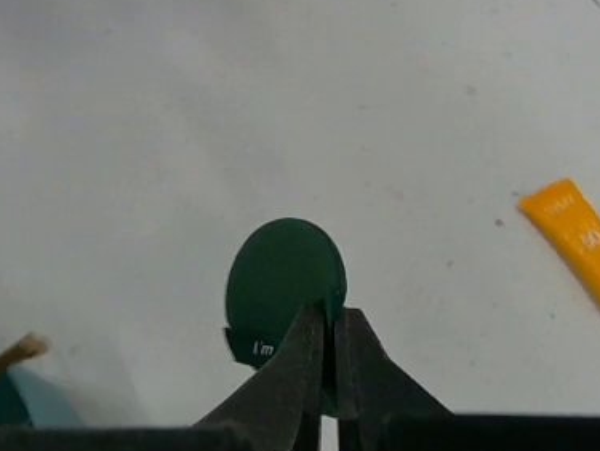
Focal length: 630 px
How far is the surface at 98,381 from me, looking through this camera (cm)? Leave out the unit.
Answer:
38.0
am i right that the surface at 440,59 is further from camera than the orange packet at 594,259
Yes or no?
Answer:
Yes
Please tell me whether the surface at 47,154 or the compact at 284,291 is farther from the camera.
Answer:
surface at 47,154
Does the camera see the surface at 276,322 at a greater distance than the surface at 181,26? Yes or no?
Answer:
No
